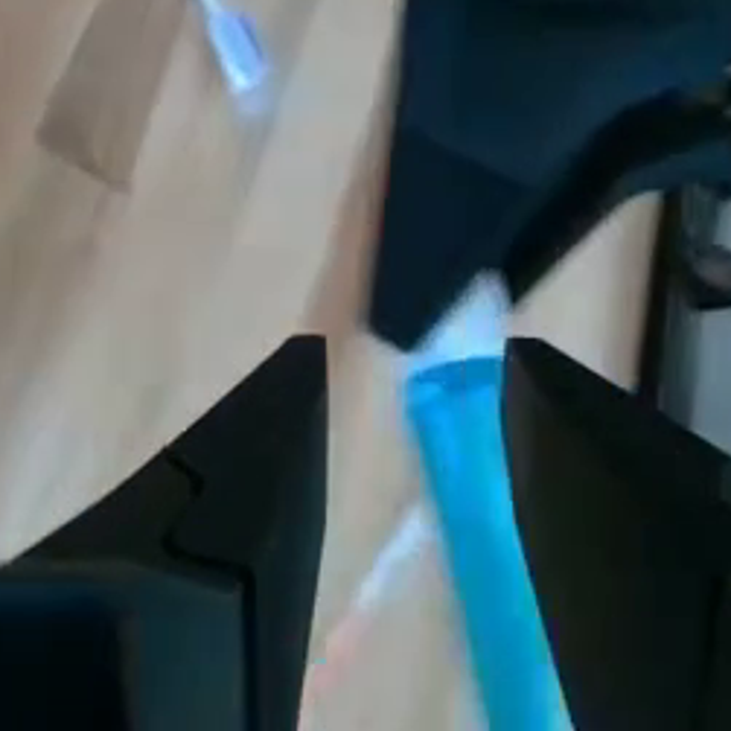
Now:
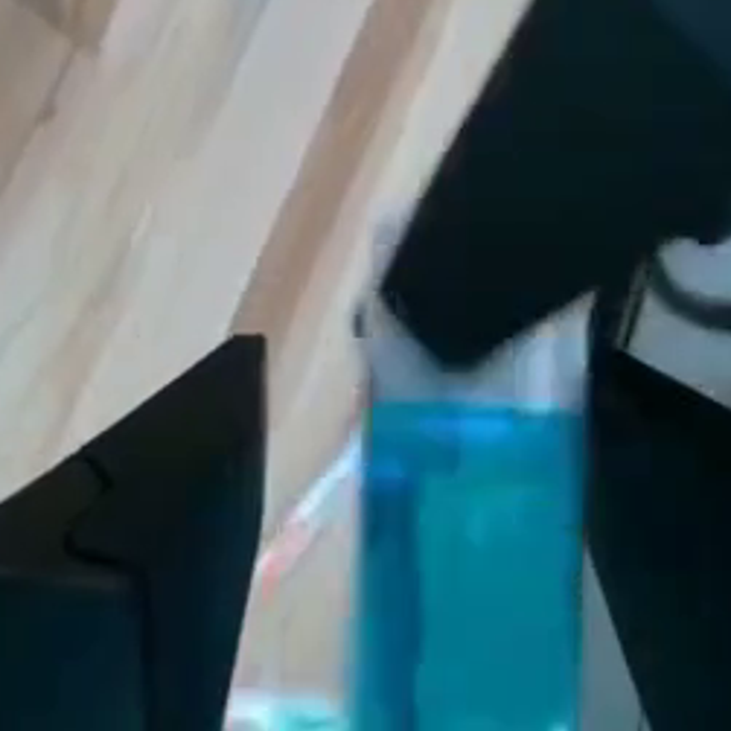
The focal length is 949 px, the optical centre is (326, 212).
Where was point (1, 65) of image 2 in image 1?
[48, 208]
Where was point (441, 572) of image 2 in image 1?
moved
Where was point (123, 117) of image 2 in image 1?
[155, 242]
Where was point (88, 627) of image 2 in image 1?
on the gripper
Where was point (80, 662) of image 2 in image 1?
on the gripper
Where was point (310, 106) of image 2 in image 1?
[320, 217]
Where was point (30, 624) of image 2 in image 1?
on the gripper
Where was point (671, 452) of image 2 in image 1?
on the gripper
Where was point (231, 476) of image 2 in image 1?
on the gripper
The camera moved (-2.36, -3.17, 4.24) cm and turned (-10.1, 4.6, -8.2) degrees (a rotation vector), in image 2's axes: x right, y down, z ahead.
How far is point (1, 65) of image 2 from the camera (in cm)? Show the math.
Same point in image 1: (48, 208)
Lens distortion: small
Corrected for the turn = (48, 208) rotated by (10.1, -4.6, 8.2) degrees = (-28, -11)
Parallax in y = -11 - 65 = -76 px
Pixels from centre = -11 - 212 = -223 px
Depth = (focal length * move down - pixels from centre * move ahead) / parallax = (949 * (-3.17) - (-223) * 4.24) / (-76) = (-3008.33 - (-945.52)) / (-76) = -2062.81 / (-76) = 27.1 cm
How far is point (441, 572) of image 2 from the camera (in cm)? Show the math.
Same point in image 1: it moved, so can't triangulate
Estimated depth ≈ 8.3 cm
